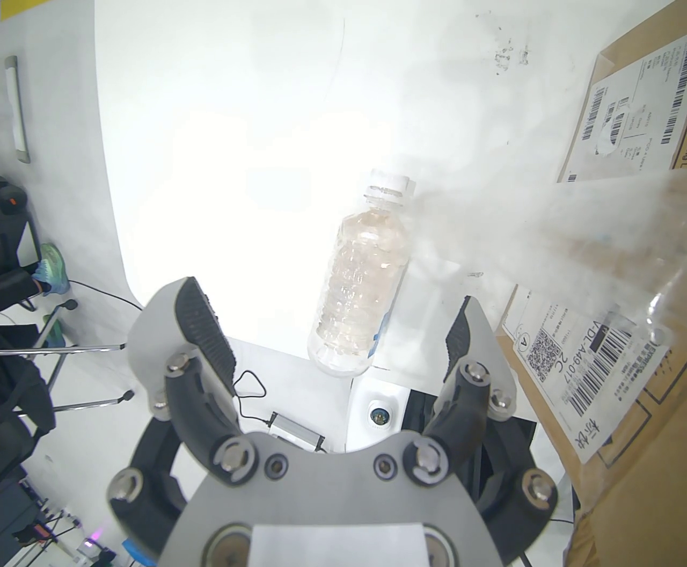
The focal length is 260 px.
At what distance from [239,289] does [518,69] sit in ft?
1.071

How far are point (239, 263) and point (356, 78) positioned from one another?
0.213 m

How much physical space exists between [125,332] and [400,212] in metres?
1.663

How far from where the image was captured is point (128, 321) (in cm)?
131.1

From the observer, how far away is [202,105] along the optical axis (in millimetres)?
240

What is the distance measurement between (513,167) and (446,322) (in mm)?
147

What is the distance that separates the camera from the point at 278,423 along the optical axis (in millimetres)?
1255

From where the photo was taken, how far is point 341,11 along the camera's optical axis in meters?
0.186

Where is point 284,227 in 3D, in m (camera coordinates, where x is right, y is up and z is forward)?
(-0.051, 0.060, 0.265)

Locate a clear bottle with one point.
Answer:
[370, 252]

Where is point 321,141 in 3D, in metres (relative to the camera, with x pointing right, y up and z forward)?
(-0.012, 0.129, 0.226)

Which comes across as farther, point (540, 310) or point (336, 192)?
point (336, 192)

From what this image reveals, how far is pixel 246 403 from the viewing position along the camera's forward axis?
132.1 centimetres

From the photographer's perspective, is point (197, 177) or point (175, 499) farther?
point (197, 177)

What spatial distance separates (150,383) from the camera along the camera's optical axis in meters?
0.080

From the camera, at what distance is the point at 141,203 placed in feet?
0.989

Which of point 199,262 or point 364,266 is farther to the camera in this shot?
point 199,262

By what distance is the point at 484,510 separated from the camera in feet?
0.202
